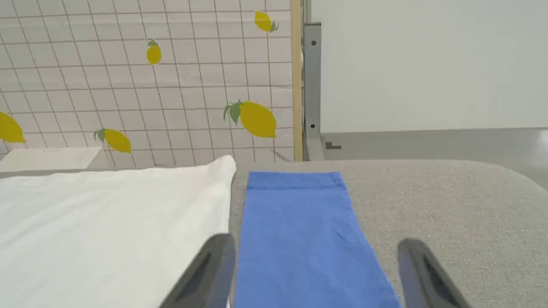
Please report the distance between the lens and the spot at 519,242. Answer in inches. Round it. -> 14 inches
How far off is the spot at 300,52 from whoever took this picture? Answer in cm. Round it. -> 91 centimetres
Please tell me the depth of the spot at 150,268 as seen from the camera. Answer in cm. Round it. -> 33 centimetres
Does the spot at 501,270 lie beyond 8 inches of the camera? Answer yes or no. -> yes
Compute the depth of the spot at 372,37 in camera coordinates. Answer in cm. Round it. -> 107 centimetres
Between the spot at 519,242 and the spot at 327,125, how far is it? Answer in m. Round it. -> 0.85 metres
